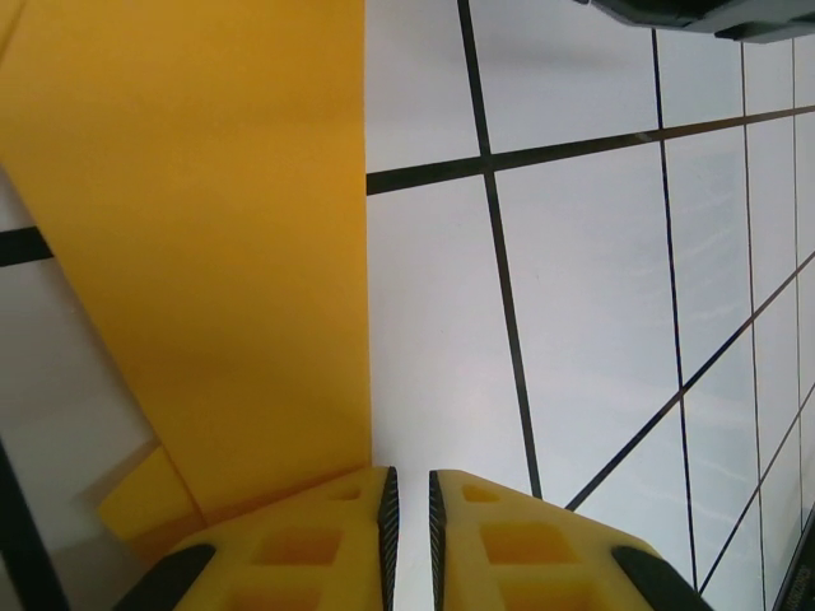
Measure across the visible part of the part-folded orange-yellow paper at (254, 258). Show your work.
Physical span: about 4.6 cm
Opposite edges: (59, 261), (365, 257)
Span in pixels = sqrt((365 - 59)^2 + (261 - 257)^2) = 306 px
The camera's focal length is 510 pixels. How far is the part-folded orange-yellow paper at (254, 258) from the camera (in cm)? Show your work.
Depth = focal length * physical span / span in pixels = 510 * 4.6 / 306 = 7.7 cm
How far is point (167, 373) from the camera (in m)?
0.071
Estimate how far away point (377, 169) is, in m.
0.095
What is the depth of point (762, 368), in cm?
28.0
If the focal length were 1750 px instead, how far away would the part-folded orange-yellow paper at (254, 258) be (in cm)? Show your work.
Depth = focal length * physical span / span in pixels = 1750 * 4.6 / 306 = 26.3 cm
